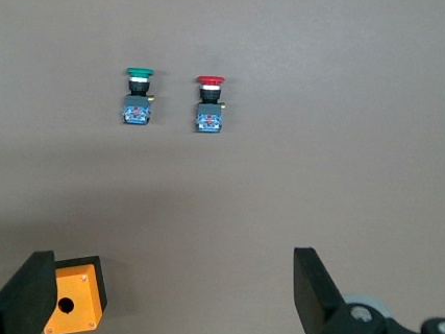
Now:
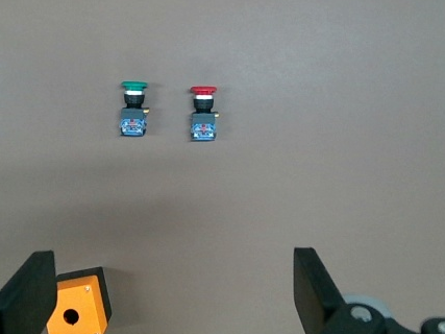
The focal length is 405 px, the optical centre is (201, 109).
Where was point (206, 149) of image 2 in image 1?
[211, 141]
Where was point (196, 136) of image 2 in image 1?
[201, 127]
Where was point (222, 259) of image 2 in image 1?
[222, 253]
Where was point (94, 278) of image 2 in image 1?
[90, 267]
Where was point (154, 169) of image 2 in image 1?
[156, 159]
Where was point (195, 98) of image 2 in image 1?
[202, 88]
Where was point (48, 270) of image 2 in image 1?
on the gripper
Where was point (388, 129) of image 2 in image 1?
[397, 129]
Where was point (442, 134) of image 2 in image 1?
out of view
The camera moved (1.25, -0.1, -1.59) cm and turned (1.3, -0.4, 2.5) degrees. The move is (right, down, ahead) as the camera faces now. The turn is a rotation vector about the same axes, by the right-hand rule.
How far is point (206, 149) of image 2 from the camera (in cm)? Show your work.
In image 1: (211, 141)
Lens distortion: small
Without the rotation = (211, 141) rotated by (-1.3, 0.4, -2.5) degrees = (215, 150)
Parallax in x = 215 - 206 = 9 px, too small to triangulate
Estimated depth: about 60.6 cm
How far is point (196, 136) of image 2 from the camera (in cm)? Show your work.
In image 1: (201, 127)
Lens distortion: small
Without the rotation = (201, 127) rotated by (-1.3, 0.4, -2.5) degrees = (205, 136)
Parallax in x = 205 - 196 = 9 px, too small to triangulate
Estimated depth: about 58.0 cm
